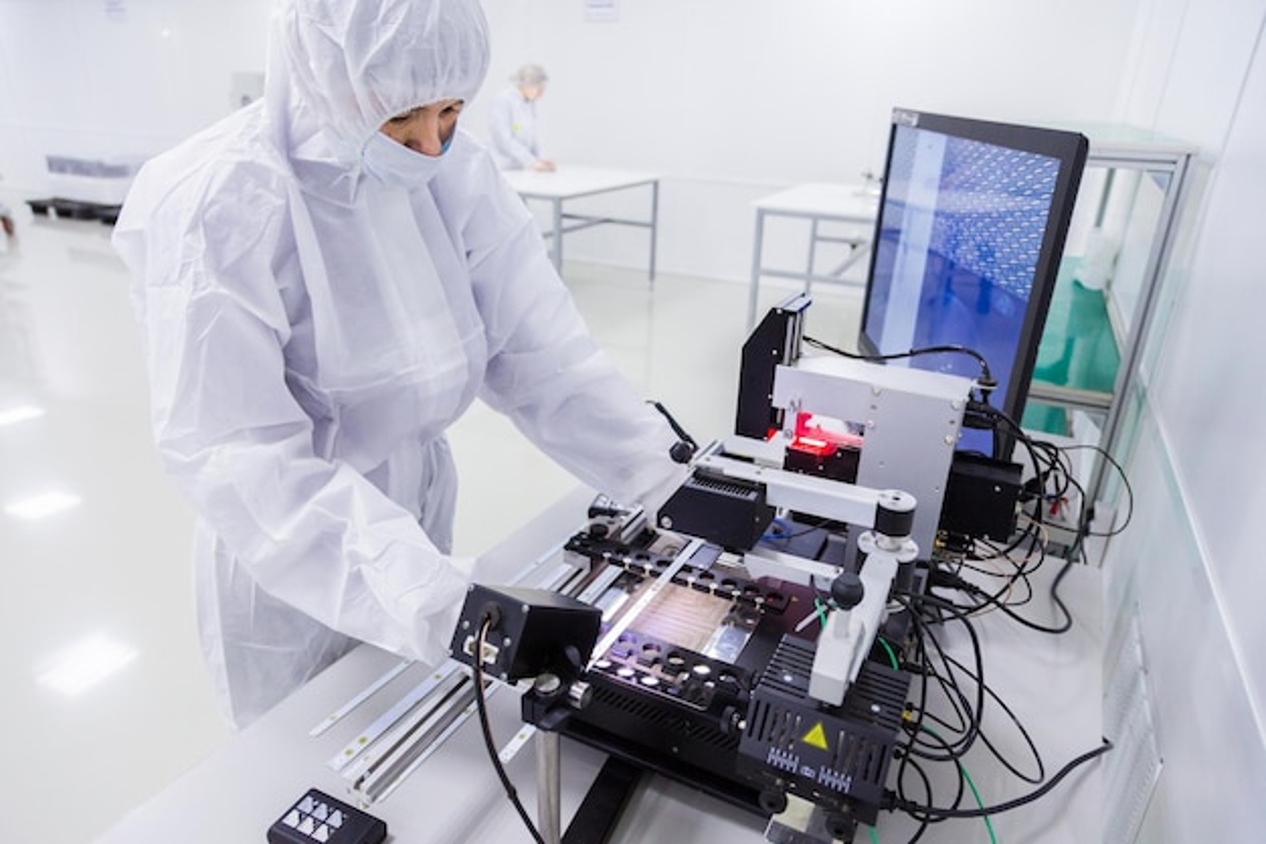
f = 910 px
Compare the depth of the face mask and the computer monitor; which is closer to the camera? The face mask
If you stretched a string from the computer monitor located at column 971, row 251 straight to the face mask located at column 401, row 162, how long would it be? About 0.93 meters
